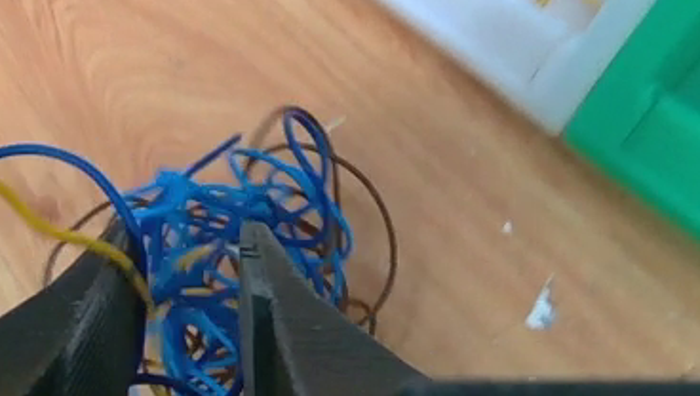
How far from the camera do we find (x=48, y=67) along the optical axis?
312 mm

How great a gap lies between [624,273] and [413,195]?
68mm

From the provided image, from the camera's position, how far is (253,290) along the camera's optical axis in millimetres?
108

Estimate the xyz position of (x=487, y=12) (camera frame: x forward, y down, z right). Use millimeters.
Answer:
(259, -58, 42)

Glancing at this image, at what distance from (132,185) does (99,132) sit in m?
0.027

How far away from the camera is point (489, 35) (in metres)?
0.261

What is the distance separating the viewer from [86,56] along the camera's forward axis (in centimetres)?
31.3

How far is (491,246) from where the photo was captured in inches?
10.85

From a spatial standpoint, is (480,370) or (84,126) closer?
(480,370)

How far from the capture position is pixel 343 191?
286 millimetres

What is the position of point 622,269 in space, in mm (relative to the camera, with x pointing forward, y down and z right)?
(271, 21, 83)

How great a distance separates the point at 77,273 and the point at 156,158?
0.187 m

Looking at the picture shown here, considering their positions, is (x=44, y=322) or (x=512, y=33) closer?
(x=44, y=322)

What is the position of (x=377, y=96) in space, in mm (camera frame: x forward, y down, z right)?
(297, -37, 9)

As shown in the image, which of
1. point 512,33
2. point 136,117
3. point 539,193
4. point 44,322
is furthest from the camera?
point 136,117

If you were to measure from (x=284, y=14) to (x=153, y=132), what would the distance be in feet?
0.224

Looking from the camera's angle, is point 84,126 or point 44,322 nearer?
point 44,322

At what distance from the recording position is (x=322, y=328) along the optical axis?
0.097 metres

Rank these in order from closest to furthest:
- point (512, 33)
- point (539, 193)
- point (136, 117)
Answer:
point (512, 33) < point (539, 193) < point (136, 117)

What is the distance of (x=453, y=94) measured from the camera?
0.295 meters

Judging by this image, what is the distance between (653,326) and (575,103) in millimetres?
72

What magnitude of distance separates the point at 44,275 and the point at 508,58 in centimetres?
17.4

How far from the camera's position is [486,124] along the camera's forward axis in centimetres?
29.0
